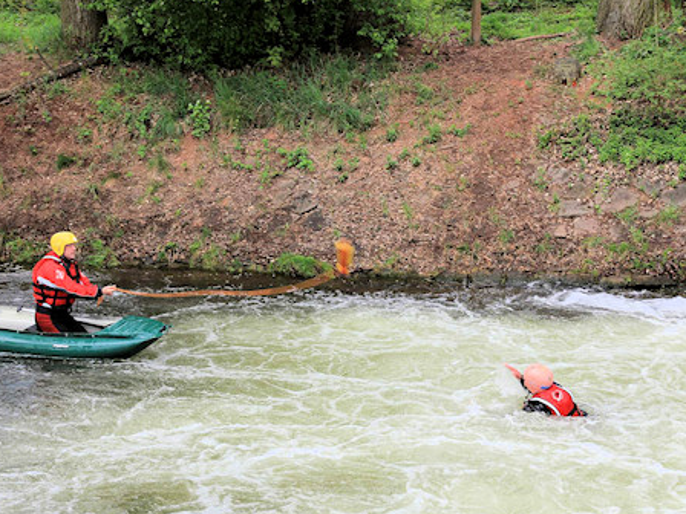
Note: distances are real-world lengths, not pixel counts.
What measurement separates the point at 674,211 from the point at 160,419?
7.68 m

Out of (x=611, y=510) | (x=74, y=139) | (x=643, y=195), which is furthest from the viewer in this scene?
(x=74, y=139)

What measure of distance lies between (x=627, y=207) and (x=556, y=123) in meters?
2.02

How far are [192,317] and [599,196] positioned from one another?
19.7 feet

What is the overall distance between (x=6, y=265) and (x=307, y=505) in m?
7.80

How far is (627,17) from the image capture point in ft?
46.3

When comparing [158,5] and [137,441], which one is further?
[158,5]

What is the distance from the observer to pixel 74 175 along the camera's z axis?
1321cm

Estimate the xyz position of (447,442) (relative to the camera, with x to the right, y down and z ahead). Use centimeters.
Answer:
(88, 156, 673)

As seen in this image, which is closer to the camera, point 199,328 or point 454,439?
point 454,439

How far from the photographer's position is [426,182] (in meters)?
12.3

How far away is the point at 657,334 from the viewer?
9139 millimetres

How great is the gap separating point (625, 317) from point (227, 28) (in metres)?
8.32

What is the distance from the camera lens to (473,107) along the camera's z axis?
1336 cm

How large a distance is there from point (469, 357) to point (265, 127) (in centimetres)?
657

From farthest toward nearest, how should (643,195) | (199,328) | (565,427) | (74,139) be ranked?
(74,139) → (643,195) → (199,328) → (565,427)

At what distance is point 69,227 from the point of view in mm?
12418

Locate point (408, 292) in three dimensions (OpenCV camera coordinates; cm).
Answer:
(87, 48, 1081)

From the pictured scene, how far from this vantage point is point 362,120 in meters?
13.3

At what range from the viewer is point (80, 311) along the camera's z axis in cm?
1009

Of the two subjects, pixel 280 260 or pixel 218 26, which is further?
pixel 218 26

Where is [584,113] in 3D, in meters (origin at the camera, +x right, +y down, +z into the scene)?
(3.75, -2.23, 12.68)

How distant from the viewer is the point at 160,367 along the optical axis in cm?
840
